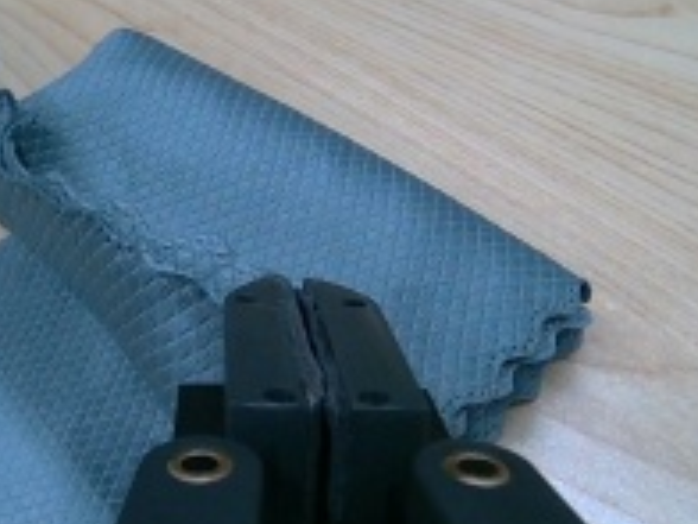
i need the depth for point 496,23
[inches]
9.4in
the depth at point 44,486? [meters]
0.140m
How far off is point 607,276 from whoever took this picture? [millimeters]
177mm
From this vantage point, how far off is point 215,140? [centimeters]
16.3cm
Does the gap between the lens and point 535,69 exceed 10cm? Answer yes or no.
yes
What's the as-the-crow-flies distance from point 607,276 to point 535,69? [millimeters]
72mm
